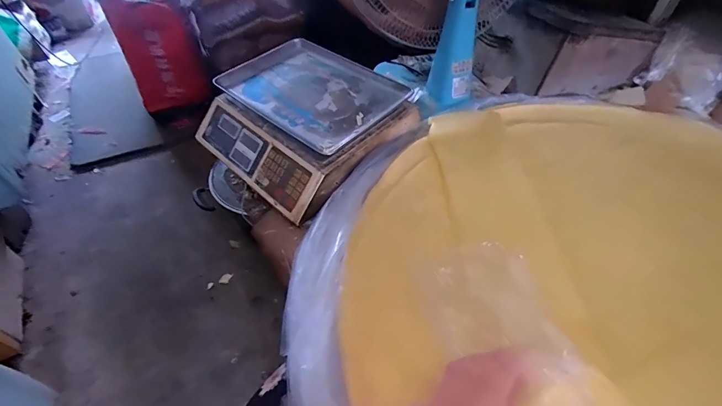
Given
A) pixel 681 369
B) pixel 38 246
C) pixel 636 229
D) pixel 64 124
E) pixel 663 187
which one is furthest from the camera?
pixel 64 124

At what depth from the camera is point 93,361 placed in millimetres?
929

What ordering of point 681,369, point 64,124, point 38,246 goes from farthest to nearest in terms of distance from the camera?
1. point 64,124
2. point 38,246
3. point 681,369

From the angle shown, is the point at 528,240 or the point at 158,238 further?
the point at 158,238

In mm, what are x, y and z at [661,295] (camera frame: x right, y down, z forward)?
(410, 126, 498)

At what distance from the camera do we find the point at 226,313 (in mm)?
1017

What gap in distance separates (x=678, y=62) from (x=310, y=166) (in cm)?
77.6

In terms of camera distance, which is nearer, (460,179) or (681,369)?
(681,369)

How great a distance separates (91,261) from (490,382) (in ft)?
4.447

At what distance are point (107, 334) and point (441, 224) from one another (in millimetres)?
977

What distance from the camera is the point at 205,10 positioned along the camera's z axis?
4.402ft

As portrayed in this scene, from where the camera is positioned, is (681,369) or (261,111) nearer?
(681,369)

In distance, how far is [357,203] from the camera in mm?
594

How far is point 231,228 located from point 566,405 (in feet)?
4.136

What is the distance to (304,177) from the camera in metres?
0.599

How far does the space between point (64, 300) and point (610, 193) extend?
1360 millimetres

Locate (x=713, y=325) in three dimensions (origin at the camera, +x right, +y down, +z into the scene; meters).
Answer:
(0.462, 0.160, 0.478)

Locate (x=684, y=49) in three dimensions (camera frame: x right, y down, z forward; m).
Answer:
(0.657, -0.311, 0.741)

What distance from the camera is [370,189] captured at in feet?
2.039

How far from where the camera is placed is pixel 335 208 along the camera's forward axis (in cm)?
57.5

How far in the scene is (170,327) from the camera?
3.308 ft

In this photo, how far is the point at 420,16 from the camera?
0.918m

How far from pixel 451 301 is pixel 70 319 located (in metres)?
1.085
